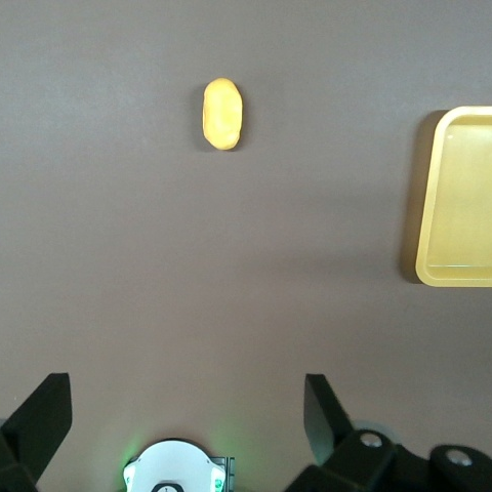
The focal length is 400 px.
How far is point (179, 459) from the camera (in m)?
0.700
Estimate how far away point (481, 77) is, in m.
0.552
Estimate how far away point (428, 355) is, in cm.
65.8
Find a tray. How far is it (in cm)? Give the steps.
Location: (480, 219)
Edges: (477, 107), (477, 285)
Apparent size = 285 - 107 = 178 px
True size ≈ 26.5 cm
Depth = focal length · true size / apparent size = 400 · 26.5 / 178 = 59.6 cm
